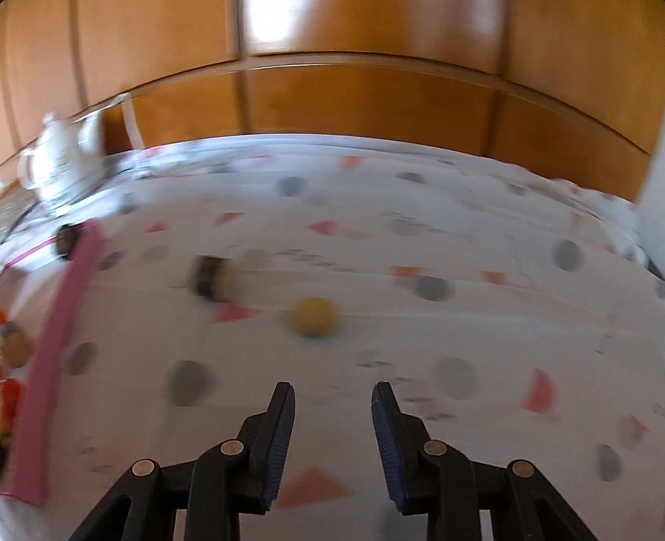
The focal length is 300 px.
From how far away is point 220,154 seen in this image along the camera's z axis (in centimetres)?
43.2

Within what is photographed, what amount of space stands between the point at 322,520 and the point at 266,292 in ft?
0.526

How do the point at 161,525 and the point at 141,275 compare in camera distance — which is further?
the point at 141,275

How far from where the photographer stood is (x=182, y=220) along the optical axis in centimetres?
30.3

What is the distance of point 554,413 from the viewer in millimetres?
142

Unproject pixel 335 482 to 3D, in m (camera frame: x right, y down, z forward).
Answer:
(0.002, 0.102, 0.120)

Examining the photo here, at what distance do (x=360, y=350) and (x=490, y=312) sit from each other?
0.110m

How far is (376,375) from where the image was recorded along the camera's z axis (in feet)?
0.561

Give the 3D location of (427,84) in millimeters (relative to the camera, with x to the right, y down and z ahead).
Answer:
(136, -279, 367)

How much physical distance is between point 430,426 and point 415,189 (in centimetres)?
25.8

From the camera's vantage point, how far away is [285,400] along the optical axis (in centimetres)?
9.6

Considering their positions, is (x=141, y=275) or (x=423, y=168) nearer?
(x=141, y=275)

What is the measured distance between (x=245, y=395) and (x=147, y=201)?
30.2cm

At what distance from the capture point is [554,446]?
0.124m

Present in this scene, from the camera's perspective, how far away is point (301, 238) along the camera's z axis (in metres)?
0.279

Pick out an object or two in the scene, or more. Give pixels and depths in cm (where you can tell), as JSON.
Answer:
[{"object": "small yellow fruit", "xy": [313, 316], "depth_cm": 18.5}, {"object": "tray", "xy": [61, 321]}]

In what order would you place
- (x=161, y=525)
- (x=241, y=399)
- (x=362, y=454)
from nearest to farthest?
1. (x=161, y=525)
2. (x=362, y=454)
3. (x=241, y=399)

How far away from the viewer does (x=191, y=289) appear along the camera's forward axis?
222mm
